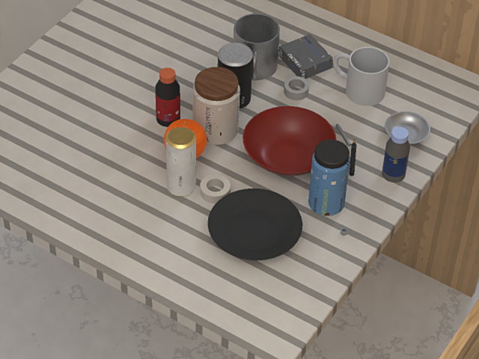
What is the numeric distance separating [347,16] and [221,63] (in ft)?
1.798

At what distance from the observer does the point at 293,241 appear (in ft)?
7.769

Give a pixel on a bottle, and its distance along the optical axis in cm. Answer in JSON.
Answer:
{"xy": [396, 155], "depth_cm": 244.1}

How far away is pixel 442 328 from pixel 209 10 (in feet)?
3.381

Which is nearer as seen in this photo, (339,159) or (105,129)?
(339,159)

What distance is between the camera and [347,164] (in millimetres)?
2354

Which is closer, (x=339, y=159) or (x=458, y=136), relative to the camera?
(x=339, y=159)

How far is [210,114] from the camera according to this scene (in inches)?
97.67

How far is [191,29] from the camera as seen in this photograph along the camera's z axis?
9.081 feet

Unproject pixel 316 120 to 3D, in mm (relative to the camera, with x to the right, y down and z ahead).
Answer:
(145, -112, 2547)

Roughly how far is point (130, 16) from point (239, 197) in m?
0.556

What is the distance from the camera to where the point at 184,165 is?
94.18 inches

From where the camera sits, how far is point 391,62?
271.5cm

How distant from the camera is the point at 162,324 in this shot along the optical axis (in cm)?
328.4

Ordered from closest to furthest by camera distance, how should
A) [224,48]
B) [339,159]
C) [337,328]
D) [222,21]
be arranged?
[339,159]
[224,48]
[222,21]
[337,328]

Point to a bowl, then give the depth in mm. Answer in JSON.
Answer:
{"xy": [410, 123], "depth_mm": 2593}

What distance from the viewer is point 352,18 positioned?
298.2 centimetres

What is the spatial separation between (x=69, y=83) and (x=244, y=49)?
36.3 centimetres

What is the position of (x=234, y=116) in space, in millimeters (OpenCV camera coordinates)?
(-9, -118, 2508)
